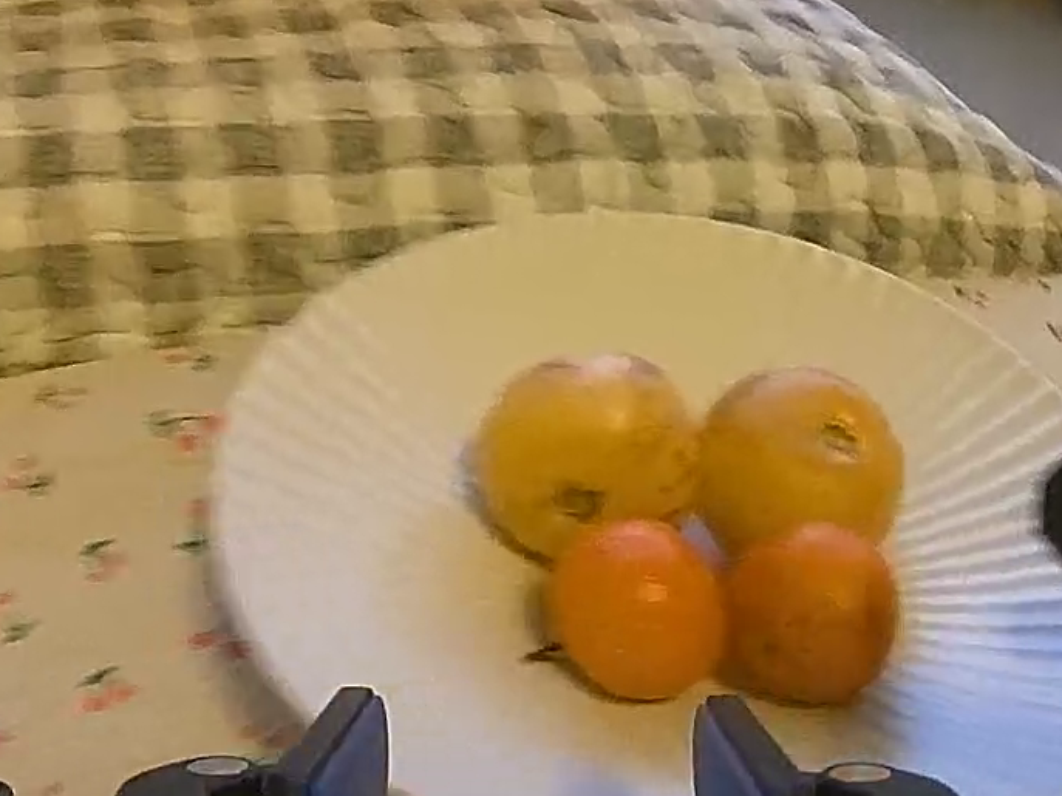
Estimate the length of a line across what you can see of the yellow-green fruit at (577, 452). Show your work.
Physical size ≈ 5.0 cm
Edges: (476, 484), (691, 416)
Size in pixels = √((691 - 476)² + (484 - 416)²) = 225 px
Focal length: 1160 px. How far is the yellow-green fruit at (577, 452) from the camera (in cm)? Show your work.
Distance from the camera = focal length · physical size / size in pixels = 1160 · 5.0 / 225 = 25.8 cm
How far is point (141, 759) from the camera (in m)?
0.229
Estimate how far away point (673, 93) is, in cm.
37.2
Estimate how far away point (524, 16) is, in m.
0.384
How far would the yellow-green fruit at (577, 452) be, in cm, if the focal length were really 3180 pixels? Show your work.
Distance from the camera = focal length · physical size / size in pixels = 3180 · 5.0 / 225 = 70.7 cm
